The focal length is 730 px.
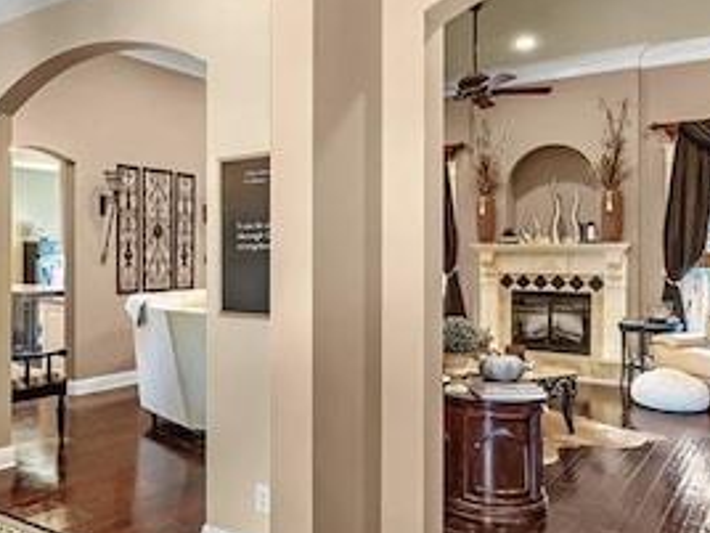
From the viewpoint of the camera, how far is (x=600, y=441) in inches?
225

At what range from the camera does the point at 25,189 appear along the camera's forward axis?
31.3 feet

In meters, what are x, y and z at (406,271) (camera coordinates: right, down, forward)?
(0.17, 0.01, 2.84)

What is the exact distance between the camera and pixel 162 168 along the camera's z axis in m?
7.52

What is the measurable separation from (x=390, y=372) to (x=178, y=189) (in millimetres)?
5432

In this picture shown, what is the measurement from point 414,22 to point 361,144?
0.53 metres

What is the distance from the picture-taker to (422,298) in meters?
2.84

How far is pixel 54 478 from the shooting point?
4.36 meters

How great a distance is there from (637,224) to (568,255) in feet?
2.42

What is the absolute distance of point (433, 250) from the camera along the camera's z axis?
2.89 m

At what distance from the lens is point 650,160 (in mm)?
7943

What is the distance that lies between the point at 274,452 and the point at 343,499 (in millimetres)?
318

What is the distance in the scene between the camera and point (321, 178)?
8.17ft

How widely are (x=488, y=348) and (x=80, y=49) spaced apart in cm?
345

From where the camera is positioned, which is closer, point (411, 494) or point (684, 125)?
point (411, 494)

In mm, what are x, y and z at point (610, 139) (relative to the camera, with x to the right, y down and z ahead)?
(2580, -1364, 8022)

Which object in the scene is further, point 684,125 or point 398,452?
point 684,125

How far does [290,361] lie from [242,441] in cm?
103

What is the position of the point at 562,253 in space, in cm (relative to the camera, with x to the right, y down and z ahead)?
(214, -19, 829)

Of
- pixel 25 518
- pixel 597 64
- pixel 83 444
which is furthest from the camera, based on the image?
pixel 597 64

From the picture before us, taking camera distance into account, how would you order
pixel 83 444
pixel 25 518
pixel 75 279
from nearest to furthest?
pixel 25 518 < pixel 83 444 < pixel 75 279

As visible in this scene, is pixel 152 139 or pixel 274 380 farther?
pixel 152 139

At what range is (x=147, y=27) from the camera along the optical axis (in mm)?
3592
